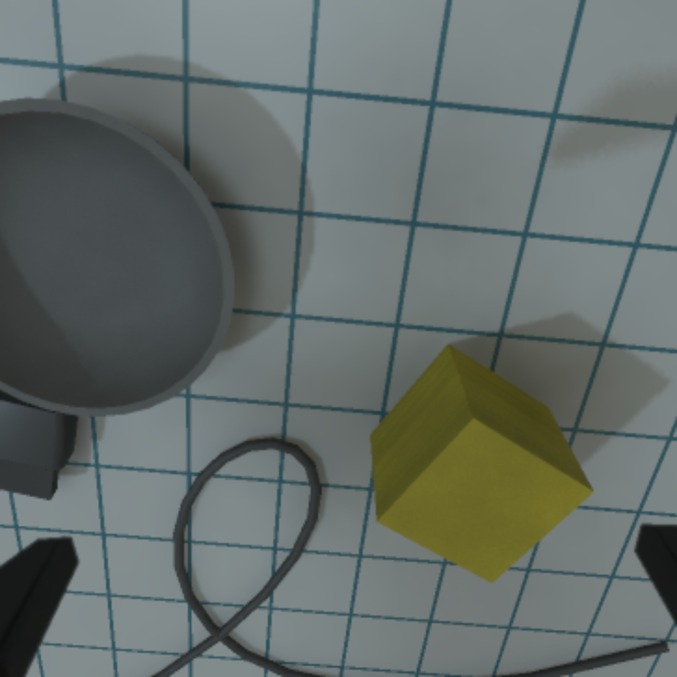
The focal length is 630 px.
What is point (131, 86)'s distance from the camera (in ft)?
0.581

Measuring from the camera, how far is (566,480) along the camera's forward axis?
0.182 meters

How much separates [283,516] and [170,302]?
0.324 ft

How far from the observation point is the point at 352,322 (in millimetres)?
209

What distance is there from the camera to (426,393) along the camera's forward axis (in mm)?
206

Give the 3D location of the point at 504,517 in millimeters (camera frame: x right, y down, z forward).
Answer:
(49, 53, 188)

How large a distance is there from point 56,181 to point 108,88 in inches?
1.22

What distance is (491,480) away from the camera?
18.2 centimetres

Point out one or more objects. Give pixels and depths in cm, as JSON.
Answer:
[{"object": "plug", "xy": [25, 445], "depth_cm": 21.3}, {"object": "block", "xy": [473, 467], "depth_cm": 18.0}, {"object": "bowl", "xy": [66, 257], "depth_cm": 19.5}]

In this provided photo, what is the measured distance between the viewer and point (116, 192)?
0.186 m

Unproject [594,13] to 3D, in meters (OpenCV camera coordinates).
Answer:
(0.067, -0.085, 0.170)

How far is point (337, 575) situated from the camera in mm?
261

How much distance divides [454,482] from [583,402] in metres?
0.069

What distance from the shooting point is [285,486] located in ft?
0.787
